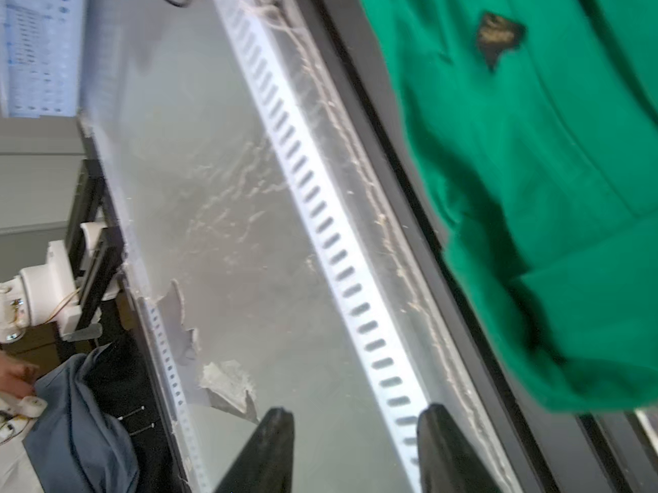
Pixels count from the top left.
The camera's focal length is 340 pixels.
Input: camera to the shirt at pixel (x=607, y=190) distance pls
A. 1.1 centimeters
B. 4.5 centimeters
C. 9.2 centimeters
D. 2.2 centimeters
Output: C
Input: What's the camera depth reading for the slotted white strip at pixel (x=344, y=265)?
A. 47.2 centimeters
B. 21.6 centimeters
Output: B
Input: I'd like the distance from the camera to the surface at (x=19, y=330).
A. 71.3 centimeters
B. 132.2 centimeters
Output: A
Input: Between the surface at (x=366, y=170) and the surface at (x=264, y=66), what's closest to the camera?
A. the surface at (x=366, y=170)
B. the surface at (x=264, y=66)
Output: A
Input: depth from camera for the surface at (x=31, y=487)
A. 116.9 centimeters
B. 70.2 centimeters
C. 42.2 centimeters
D. 25.4 centimeters
Output: B
Input: At what distance from the camera does the surface at (x=223, y=280) appear?
A. 15.2 centimeters
B. 6.9 centimeters
C. 33.4 centimeters
Output: C
Input: When you look at this picture and think about how far things are from the camera, which would you say is nearer, the surface at (x=531, y=145) or the surface at (x=168, y=208)?
A. the surface at (x=168, y=208)
B. the surface at (x=531, y=145)
Output: B
